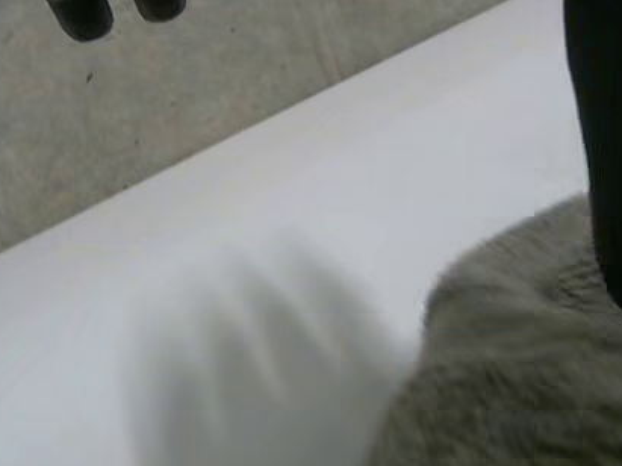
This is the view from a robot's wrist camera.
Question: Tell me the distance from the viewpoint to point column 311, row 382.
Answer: 23.1 cm.

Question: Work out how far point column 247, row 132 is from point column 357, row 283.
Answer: 31.2 cm.

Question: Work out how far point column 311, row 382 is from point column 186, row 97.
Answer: 37.0 cm.

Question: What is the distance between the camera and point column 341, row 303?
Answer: 26.8 cm.

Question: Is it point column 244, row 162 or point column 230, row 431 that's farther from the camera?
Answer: Point column 244, row 162.

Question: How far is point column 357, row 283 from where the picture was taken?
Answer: 27.6 cm.

